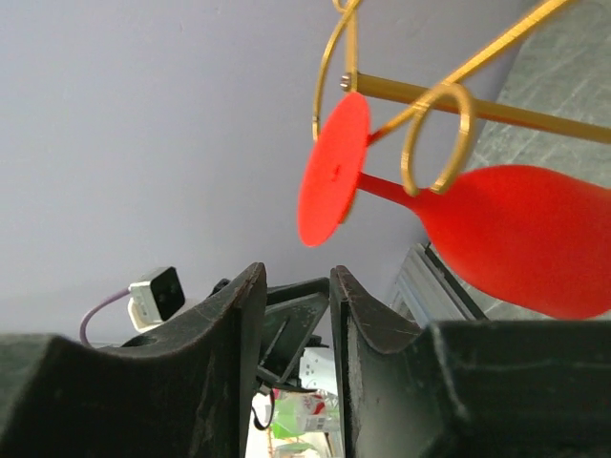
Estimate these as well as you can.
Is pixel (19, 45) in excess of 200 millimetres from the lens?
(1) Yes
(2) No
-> 1
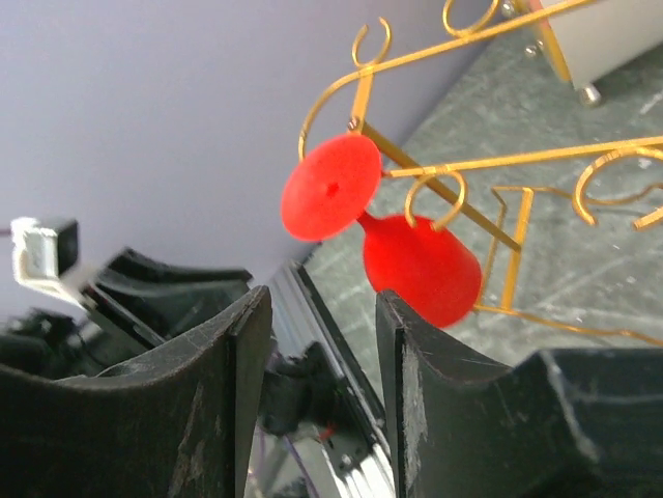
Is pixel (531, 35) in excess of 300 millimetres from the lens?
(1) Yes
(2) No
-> 1
